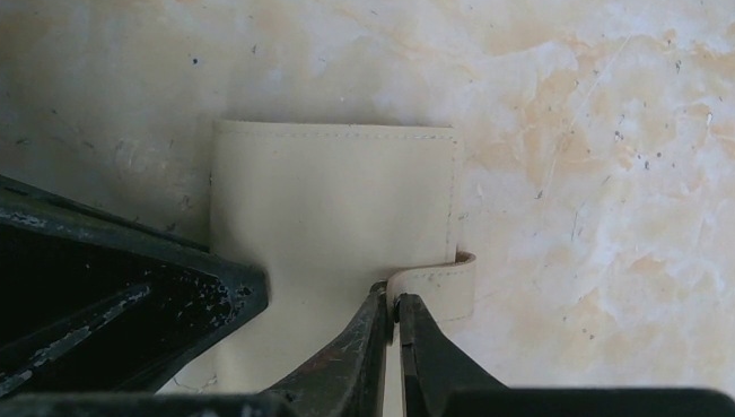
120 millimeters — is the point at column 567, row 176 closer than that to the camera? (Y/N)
N
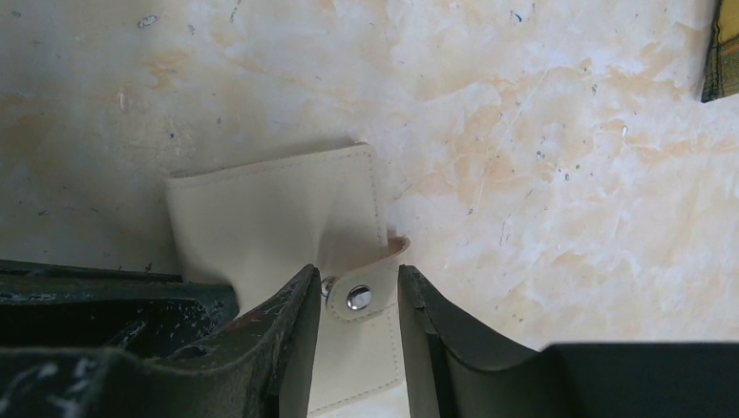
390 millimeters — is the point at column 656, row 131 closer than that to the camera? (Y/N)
Y
